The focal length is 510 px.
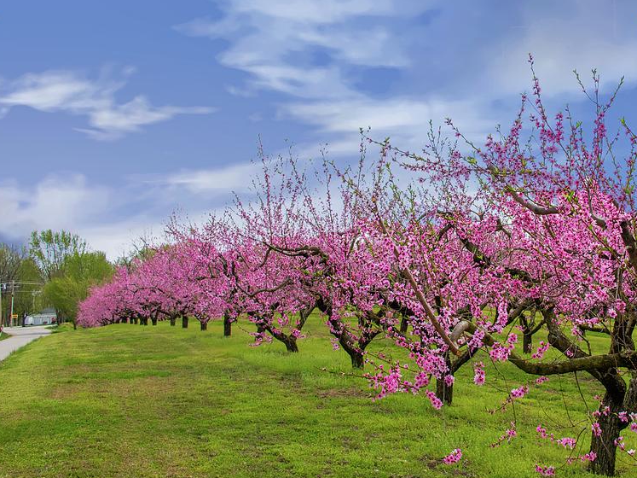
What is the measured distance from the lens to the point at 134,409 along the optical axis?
44.2ft

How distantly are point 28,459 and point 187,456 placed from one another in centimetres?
295

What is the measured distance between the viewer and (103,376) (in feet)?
61.9

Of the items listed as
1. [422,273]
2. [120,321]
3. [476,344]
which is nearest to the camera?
[476,344]

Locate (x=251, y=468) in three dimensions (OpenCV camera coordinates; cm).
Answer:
(-115, 393, 881)

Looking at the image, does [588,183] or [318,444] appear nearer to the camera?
[588,183]

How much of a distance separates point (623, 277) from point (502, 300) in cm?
171

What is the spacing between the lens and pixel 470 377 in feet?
54.7

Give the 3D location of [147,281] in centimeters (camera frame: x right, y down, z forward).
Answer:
(-1384, 342, 4174)

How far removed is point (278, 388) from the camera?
1530 centimetres

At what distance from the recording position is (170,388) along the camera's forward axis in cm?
1620

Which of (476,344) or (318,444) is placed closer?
(476,344)

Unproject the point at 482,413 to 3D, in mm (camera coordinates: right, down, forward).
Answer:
(3767, 4012, 11657)

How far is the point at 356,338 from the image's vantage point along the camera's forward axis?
675 inches

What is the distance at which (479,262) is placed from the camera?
10.1 meters

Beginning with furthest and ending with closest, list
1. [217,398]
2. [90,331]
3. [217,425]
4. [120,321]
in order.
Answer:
[120,321], [90,331], [217,398], [217,425]

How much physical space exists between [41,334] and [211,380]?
50608 millimetres

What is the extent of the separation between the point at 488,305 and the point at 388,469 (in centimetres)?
425

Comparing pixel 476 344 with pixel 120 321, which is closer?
pixel 476 344

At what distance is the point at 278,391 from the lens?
14.9 meters

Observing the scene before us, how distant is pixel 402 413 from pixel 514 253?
468 centimetres

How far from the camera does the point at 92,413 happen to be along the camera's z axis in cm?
1304

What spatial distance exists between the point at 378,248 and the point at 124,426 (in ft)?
27.0
